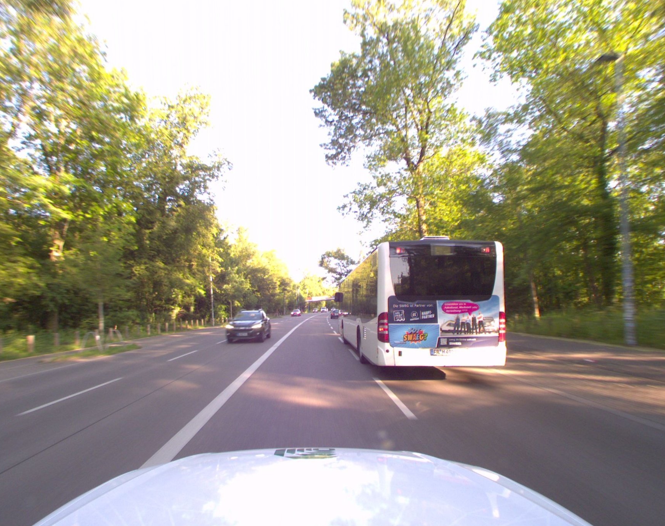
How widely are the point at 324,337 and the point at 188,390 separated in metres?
13.6

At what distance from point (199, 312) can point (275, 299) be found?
71.4 ft

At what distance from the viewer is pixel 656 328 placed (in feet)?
36.6

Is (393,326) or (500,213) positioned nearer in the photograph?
(393,326)

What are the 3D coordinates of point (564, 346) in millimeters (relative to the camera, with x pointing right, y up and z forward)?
(7592, -2742, 12747)

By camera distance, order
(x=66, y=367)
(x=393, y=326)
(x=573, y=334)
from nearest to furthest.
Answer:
(x=393, y=326)
(x=66, y=367)
(x=573, y=334)

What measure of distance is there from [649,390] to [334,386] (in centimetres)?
553

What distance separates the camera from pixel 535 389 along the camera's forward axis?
7154 mm

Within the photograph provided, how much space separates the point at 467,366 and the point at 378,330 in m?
1.73

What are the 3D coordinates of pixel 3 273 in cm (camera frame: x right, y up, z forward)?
(-1726, -47, 1817)

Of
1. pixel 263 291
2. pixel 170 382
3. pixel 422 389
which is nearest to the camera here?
pixel 422 389

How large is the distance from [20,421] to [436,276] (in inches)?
281

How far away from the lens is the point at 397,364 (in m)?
6.63

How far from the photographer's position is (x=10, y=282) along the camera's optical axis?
1808 cm

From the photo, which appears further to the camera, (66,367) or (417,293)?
(66,367)

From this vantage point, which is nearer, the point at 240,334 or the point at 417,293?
the point at 417,293

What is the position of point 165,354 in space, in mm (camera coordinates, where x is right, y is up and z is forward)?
(-6555, -3487, 13791)

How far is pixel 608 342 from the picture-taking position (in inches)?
496

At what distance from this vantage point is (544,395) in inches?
263

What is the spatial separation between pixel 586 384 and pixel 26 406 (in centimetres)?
1050

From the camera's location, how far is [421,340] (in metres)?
6.69

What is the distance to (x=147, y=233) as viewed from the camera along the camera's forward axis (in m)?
31.9

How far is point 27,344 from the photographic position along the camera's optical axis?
49.9 ft
